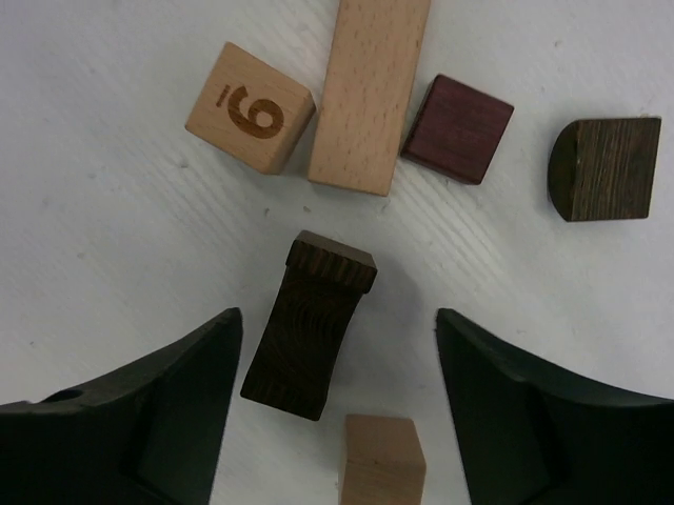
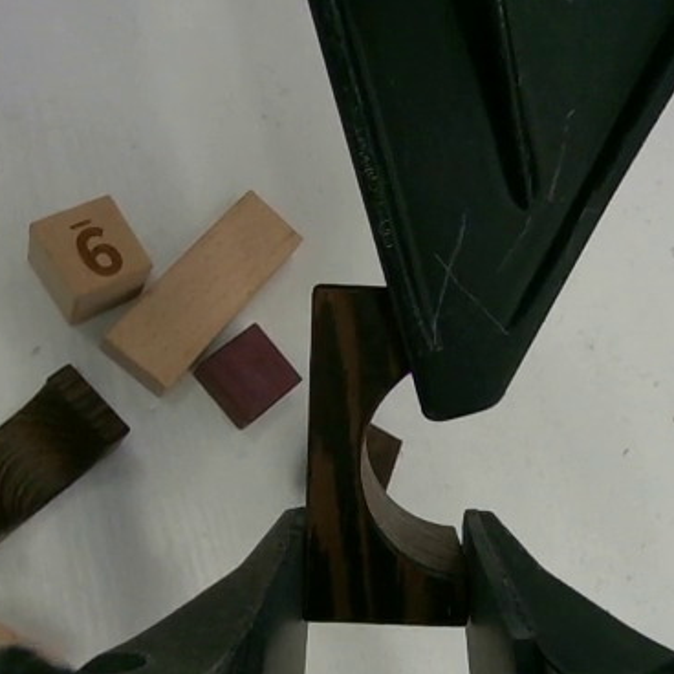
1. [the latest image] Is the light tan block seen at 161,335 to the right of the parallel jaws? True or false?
false
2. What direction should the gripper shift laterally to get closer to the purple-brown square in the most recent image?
left
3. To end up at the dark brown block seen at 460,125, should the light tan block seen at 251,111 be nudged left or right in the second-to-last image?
right
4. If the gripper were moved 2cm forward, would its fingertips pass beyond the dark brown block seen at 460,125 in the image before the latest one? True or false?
false
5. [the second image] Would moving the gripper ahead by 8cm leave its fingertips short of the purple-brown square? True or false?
true
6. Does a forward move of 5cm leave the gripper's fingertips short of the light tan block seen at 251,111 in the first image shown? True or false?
false
